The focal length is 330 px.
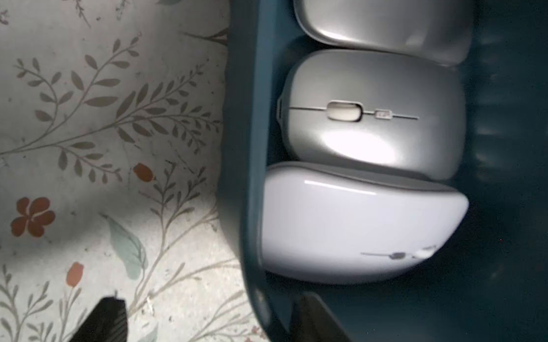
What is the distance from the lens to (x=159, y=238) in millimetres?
148

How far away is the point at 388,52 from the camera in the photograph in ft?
0.546

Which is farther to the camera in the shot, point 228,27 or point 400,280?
point 400,280

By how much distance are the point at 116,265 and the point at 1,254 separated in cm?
4.6

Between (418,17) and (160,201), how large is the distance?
0.147 metres

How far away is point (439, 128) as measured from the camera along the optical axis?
0.590 feet

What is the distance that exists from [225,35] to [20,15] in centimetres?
8.8

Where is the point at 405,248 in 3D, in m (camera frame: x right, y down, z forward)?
(0.055, 0.031, 0.168)

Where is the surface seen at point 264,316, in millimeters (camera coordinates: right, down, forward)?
(-4, 39, 105)

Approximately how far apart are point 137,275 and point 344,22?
14.2cm

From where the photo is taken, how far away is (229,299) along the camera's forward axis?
167 millimetres

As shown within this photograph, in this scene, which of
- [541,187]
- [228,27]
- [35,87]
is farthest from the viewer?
[541,187]

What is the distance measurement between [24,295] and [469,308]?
0.191 metres

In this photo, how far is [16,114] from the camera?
0.374ft

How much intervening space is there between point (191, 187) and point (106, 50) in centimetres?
6.9

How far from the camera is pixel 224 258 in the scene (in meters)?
0.164

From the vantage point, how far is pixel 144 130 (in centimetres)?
13.9

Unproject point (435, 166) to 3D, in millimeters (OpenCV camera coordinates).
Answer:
(76, -4, 184)

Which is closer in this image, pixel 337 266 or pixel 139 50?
pixel 139 50

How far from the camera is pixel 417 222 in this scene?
0.537ft

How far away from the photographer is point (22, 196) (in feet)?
0.391

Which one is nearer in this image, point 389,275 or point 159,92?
point 159,92

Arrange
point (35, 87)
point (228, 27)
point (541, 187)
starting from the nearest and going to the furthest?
point (35, 87), point (228, 27), point (541, 187)
